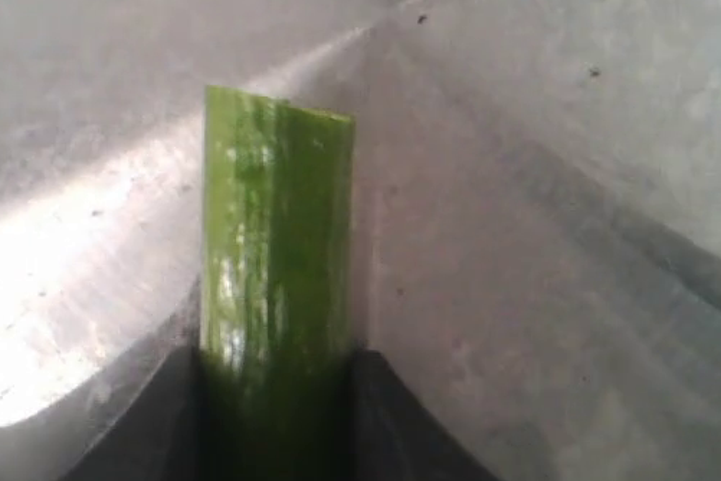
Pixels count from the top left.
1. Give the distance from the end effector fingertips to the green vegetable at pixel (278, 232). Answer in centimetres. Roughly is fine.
3 cm
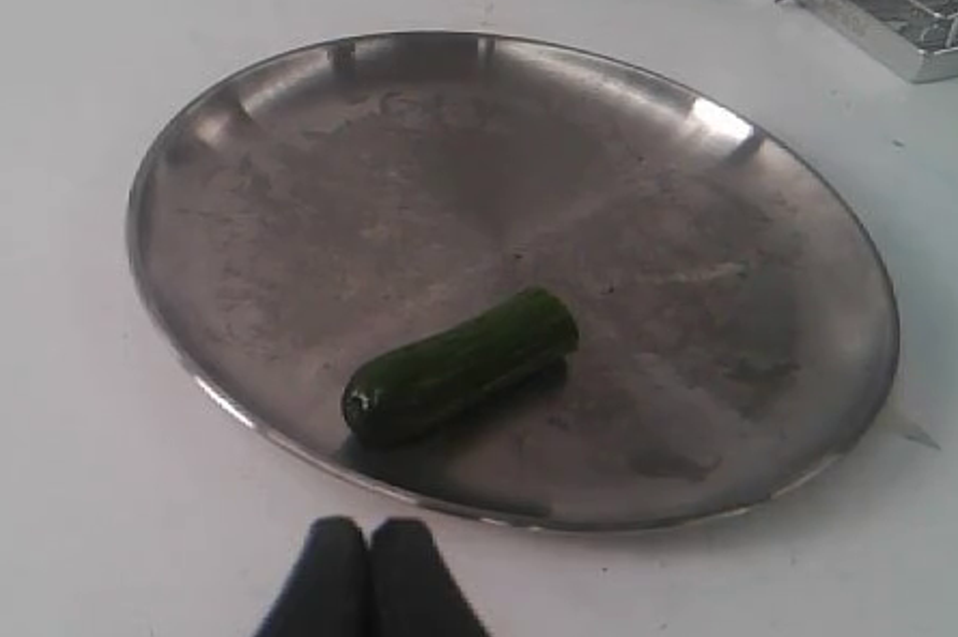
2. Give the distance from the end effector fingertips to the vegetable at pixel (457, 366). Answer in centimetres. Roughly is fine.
20 cm
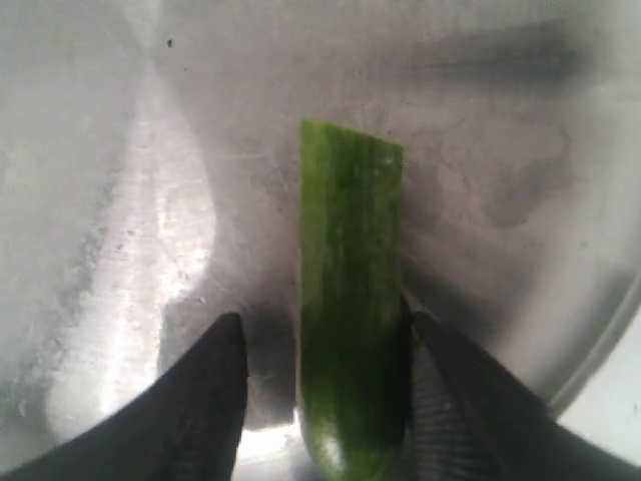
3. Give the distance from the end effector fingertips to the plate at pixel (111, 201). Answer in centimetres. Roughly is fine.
6 cm
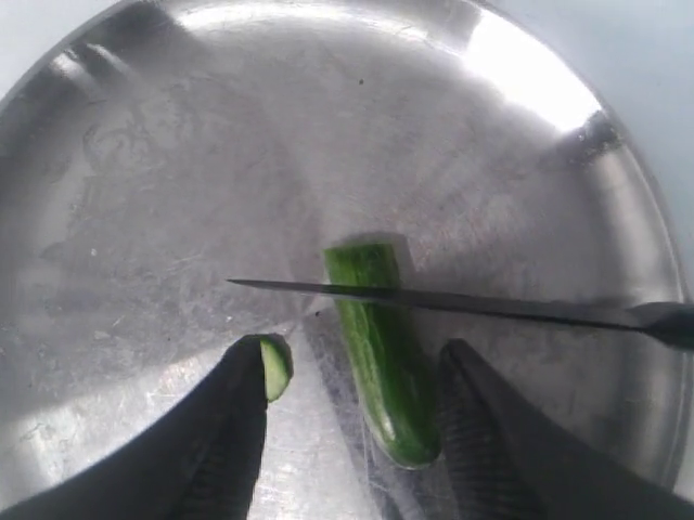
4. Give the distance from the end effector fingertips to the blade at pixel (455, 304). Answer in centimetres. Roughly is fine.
8 cm
